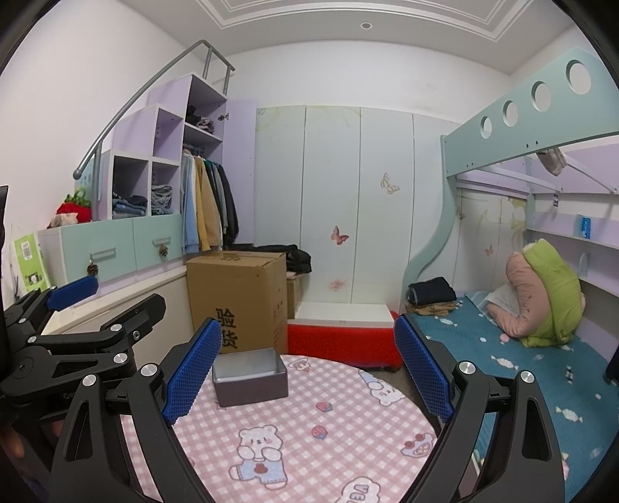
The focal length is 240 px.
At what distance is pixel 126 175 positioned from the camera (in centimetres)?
93.1

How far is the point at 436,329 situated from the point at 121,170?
196.1cm

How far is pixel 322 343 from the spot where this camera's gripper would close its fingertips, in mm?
1421

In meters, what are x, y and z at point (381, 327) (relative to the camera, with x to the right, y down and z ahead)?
(0.483, 0.441, 1.423)

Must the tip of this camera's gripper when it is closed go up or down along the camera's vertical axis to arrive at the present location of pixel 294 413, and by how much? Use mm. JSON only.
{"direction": "down", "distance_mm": 254}

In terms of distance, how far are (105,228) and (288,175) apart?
126.1 centimetres

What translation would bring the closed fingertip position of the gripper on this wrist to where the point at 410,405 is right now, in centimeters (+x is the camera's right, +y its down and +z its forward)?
(20.7, 25.5, 24.4)

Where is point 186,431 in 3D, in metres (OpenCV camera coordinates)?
(-0.209, 0.306, 0.299)

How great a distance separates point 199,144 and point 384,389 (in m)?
1.83

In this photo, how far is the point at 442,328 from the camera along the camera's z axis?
3.949 ft

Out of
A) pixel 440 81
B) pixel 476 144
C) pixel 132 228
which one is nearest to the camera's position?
pixel 132 228

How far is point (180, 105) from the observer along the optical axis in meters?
1.08

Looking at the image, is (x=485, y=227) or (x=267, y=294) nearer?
(x=267, y=294)

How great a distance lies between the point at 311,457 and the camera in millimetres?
277

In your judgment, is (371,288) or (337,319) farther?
(371,288)

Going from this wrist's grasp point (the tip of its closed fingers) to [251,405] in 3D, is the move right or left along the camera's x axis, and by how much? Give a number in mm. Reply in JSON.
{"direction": "left", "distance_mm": 105}

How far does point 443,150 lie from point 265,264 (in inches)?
58.75

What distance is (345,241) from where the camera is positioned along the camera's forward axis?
1.69 m

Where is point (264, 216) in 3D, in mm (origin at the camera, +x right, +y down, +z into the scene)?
(-297, -303, 1736)

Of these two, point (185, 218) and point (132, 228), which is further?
point (185, 218)

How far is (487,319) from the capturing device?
3.975ft

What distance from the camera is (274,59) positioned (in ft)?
4.85

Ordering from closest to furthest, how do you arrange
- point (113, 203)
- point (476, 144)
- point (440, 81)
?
point (113, 203)
point (476, 144)
point (440, 81)

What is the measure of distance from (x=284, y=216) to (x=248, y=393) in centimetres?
143.7

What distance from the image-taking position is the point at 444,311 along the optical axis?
135.3 centimetres

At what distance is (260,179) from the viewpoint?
1.69 metres

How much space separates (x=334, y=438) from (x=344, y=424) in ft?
0.13
